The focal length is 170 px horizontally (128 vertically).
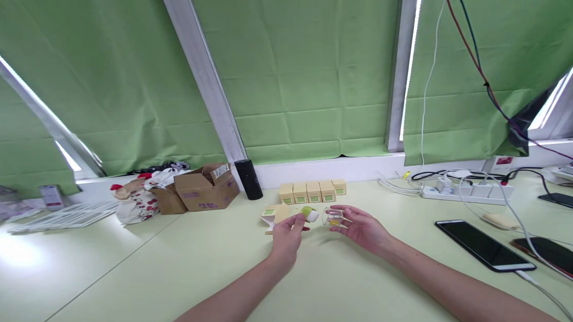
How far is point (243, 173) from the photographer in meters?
0.68

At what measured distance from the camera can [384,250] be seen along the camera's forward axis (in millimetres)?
279

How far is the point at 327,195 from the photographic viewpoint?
59.5 cm

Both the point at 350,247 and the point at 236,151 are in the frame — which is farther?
the point at 236,151

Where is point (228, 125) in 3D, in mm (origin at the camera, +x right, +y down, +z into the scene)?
(-245, -205, 771)

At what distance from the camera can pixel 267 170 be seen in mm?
788

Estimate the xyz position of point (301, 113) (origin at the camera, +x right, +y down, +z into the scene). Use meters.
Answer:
(0.072, -0.282, 0.762)

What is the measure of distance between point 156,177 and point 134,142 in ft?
1.17

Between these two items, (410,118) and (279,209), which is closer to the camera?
(279,209)

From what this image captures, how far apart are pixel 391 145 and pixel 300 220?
2.223ft

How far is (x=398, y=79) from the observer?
2.061 ft

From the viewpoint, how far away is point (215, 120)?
2.536 ft

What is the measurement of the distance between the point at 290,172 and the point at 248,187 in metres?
0.21

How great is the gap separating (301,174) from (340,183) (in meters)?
0.21

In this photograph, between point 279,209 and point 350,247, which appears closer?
point 350,247

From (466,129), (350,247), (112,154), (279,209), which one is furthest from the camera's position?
(112,154)

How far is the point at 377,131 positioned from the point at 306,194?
21.30 inches

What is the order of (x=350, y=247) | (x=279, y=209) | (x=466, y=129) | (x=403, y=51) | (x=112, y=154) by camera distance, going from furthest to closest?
(x=112, y=154) > (x=466, y=129) > (x=403, y=51) > (x=279, y=209) > (x=350, y=247)

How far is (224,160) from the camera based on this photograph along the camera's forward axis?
87.7cm

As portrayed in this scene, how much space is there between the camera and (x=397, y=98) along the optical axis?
0.66 meters

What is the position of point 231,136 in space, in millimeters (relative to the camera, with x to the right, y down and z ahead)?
(-242, -142, 791)

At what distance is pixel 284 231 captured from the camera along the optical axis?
1.149 feet

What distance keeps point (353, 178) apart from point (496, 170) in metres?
0.65
